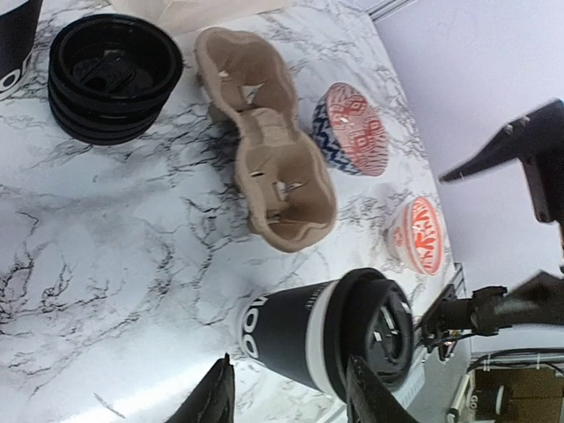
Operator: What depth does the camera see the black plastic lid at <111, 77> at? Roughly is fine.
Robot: Approximately 15 cm.
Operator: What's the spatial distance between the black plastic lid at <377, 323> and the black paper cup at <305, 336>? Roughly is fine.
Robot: Approximately 4 cm.
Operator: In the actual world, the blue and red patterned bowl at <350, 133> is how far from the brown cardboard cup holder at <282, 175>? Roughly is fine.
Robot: Approximately 14 cm.
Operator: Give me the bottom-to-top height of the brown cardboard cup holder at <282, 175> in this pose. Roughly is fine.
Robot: Approximately 5 cm.
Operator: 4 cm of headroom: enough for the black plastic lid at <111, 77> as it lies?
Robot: No.
